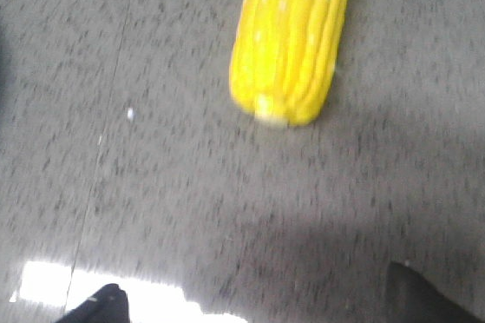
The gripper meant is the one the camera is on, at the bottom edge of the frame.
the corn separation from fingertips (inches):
5.1
